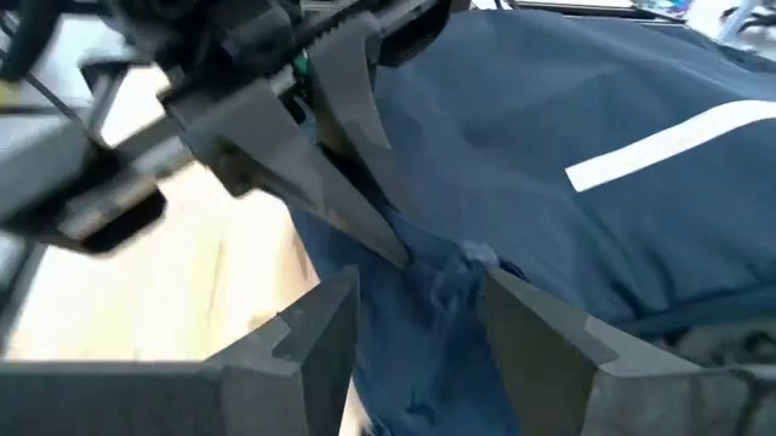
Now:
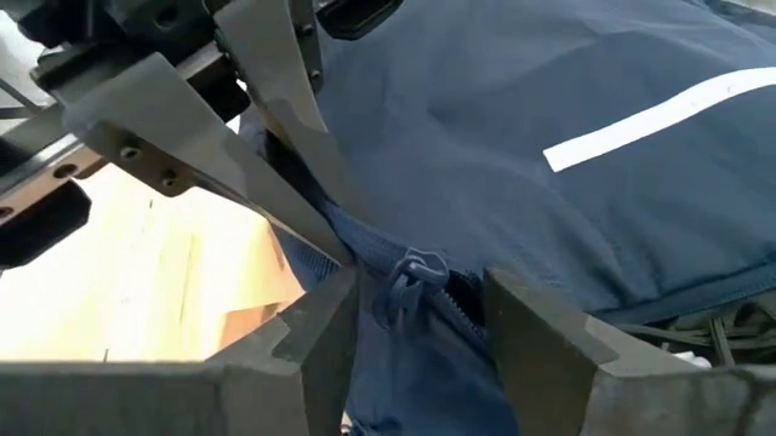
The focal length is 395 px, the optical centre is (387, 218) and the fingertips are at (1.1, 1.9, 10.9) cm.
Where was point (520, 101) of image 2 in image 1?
[544, 123]
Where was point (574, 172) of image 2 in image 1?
[594, 192]
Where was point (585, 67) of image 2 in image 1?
[602, 94]
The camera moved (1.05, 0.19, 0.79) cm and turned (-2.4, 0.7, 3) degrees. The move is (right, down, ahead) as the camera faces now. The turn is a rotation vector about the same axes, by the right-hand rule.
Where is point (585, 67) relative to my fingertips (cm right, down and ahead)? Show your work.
Match in image 1: (602, 94)
Lens distortion: small
With the camera's turn undone = (602, 94) rotated by (2.4, -0.7, -3) degrees = (592, 65)
Shift in x = 592 - 585 = 7 px, too small to triangulate
Estimated depth ≈ 19.1 cm
Right of the camera ≈ 9.7 cm
Down from the camera ≈ -7.4 cm
From the fingertips = (right, down, depth) - fingertips = (9.7, -7.4, 19.1) - (1.1, 1.9, 10.9) = (8.6, -9.3, 8.2) cm
Between the fingers? no
